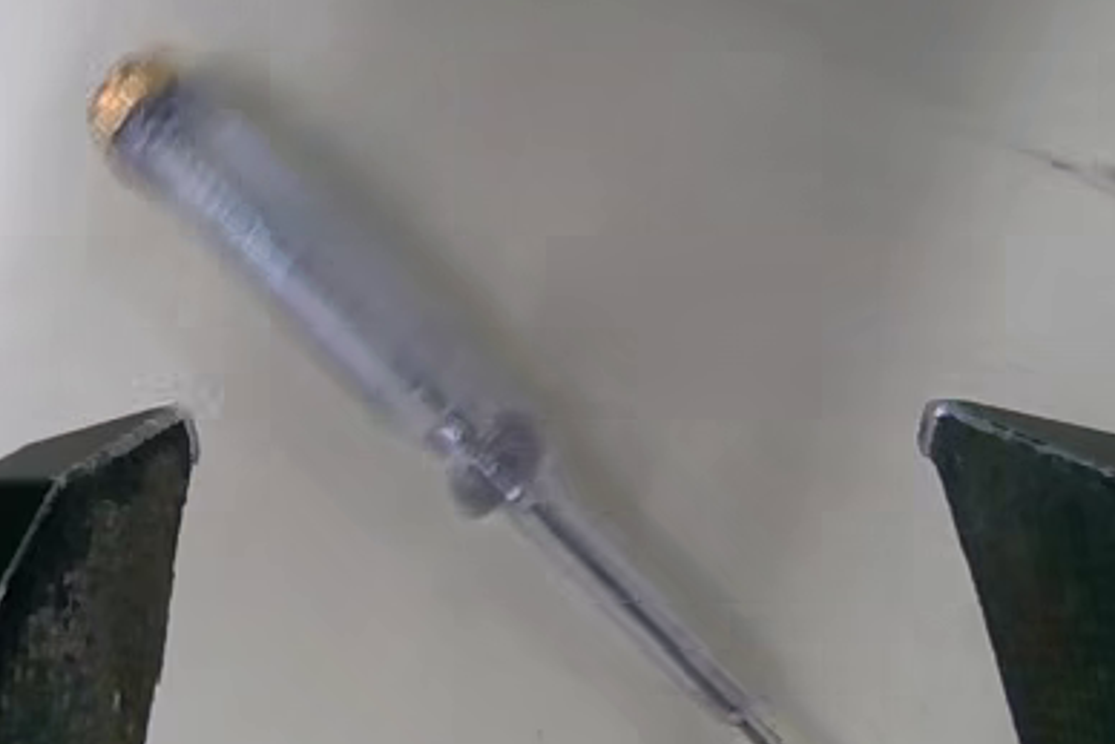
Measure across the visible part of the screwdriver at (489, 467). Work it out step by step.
Real size ≈ 1.4 cm
Opposite edges: (456, 501), (537, 419)
Size in the image = √((537 − 456)² + (501 − 419)²) = 115 px
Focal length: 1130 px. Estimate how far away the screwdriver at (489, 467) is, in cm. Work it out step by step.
Depth = focal length × real size ÷ size in the image = 1130 × 1.4 ÷ 115 = 13.8 cm
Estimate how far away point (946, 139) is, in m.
0.138
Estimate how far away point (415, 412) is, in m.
0.136
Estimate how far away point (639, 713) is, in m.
0.134
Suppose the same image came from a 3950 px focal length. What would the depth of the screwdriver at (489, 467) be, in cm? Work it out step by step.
Depth = focal length × real size ÷ size in the image = 3950 × 1.4 ÷ 115 = 48.1 cm
